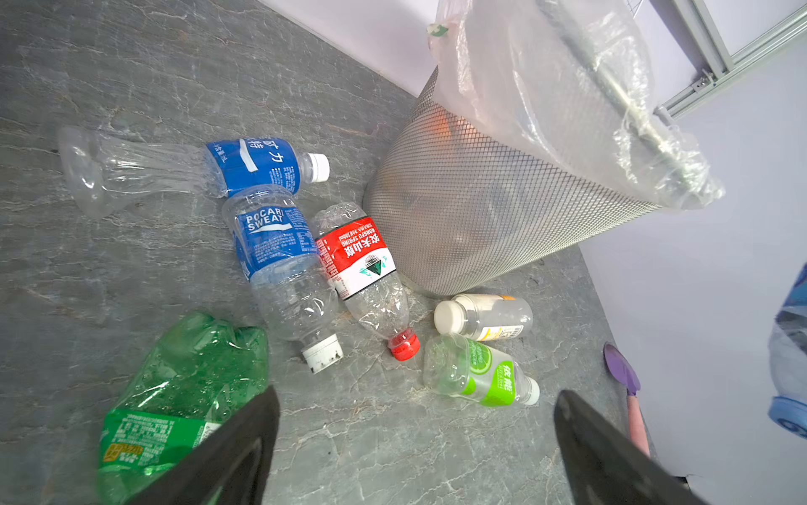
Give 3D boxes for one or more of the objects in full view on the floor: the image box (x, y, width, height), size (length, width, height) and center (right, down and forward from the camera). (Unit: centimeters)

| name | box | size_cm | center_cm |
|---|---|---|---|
| green plastic bottle | [424, 334, 116, 73] | [15.6, 5.4, 5.8] | [9.4, 14.7, 34.4] |

